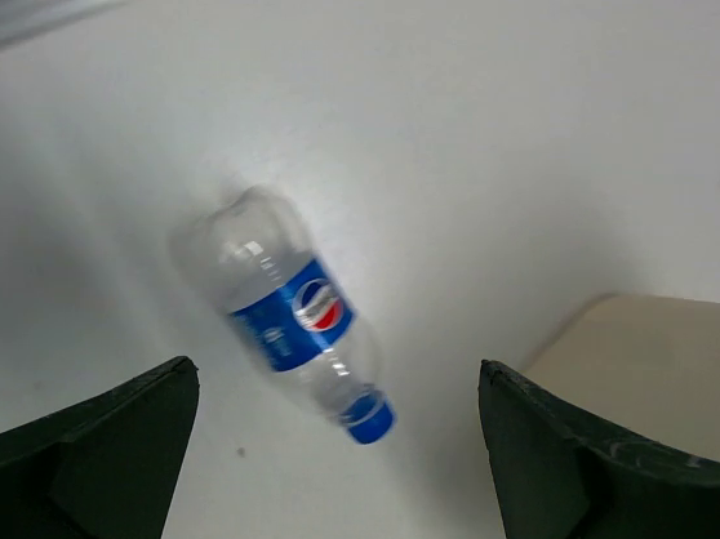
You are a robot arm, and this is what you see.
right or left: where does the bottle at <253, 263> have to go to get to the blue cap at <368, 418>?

Right

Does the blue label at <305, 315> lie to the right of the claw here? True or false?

False

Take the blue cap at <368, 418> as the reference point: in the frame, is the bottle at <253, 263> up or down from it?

Up

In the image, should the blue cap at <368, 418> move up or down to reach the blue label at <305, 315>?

Up

